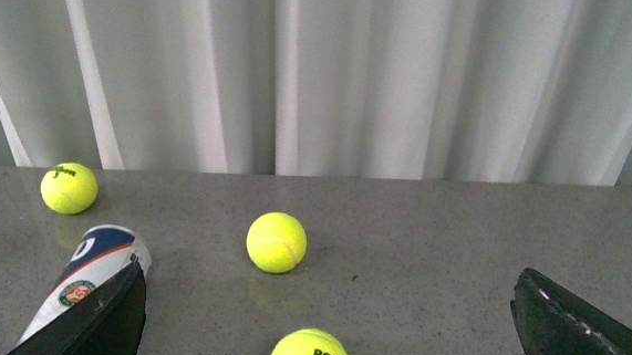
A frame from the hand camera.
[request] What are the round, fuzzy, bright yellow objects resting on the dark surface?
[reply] Tennis balls.
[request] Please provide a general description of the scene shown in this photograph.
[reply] Three tennis balls rest on a dark grey surface, together with a white and navy cylindrical container bearing an orange stripe, which lies at the left. A pale grey curtain hangs behind the surface. Black gripper fingers are visible at the lower left and right edges of the view.
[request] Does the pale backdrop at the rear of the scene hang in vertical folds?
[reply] Yes, it does.
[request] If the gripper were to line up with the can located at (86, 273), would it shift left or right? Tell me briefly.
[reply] Should be left.
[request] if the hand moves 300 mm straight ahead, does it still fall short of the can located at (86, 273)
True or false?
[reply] False
